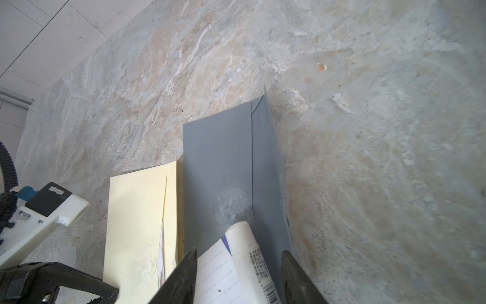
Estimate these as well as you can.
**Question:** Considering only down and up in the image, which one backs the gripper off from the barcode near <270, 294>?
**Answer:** Up

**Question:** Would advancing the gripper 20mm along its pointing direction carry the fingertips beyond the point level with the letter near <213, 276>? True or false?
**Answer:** False

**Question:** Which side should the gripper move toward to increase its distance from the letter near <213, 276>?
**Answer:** Right

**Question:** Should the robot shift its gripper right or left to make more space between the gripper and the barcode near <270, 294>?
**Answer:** Left

